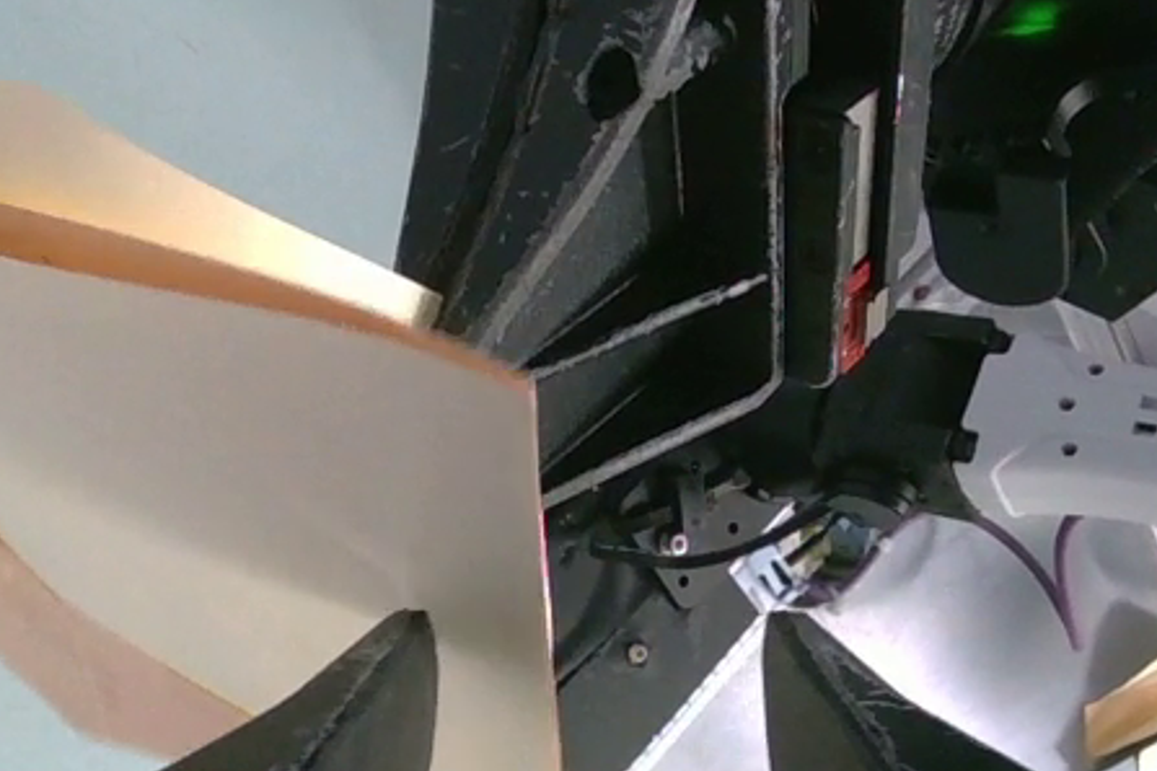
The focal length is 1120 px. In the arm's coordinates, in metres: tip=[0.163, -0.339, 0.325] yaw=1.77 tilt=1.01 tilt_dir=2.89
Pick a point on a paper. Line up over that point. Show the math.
Paper: at (254, 469)
Where the gripper would land: (123, 545)
Error right in the picture ≈ -0.042 m, ignoring height (the point only appears right of the landing spot because of the viewpoint)
Error up in the picture ≈ 0.023 m
Picture right, in the arm's axes = (cos(yaw), sin(yaw)) = (cos(1.77), sin(1.77)) = (-0.198, 0.980)
Picture up, in the arm's axes = (-sin(yaw), cos(yaw)) = (-0.980, -0.198)
Move = error right × picture right + error up × picture up = -0.042 × (-0.198, 0.980) + 0.023 × (-0.980, -0.198) = (-0.014, -0.046) m
Goal = tip + move = (0.163, -0.339) + (-0.014, -0.046) = (0.149, -0.385) m
Distance to move = √((-0.014)² + (-0.046)²) = 0.048 m
Lined up already (within 0.02 m)? 0.048 ≥ 0.02, so no
